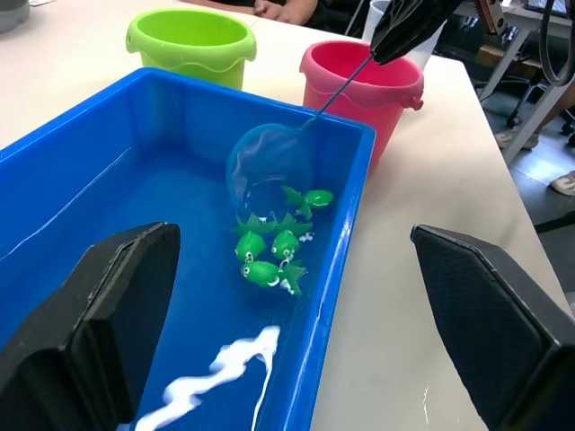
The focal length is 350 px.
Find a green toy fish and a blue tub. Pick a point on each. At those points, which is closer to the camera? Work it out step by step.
Green toy fish: at (260, 273), depth ≈ 20.2 cm
Blue tub: at (132, 157), depth ≈ 27.6 cm
Comparison: 20.2 < 27.6
Closer: green toy fish
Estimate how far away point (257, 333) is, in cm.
19.0
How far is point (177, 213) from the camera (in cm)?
25.1
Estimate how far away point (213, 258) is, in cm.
22.1
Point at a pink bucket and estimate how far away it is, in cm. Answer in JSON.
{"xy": [375, 98], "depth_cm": 26.5}
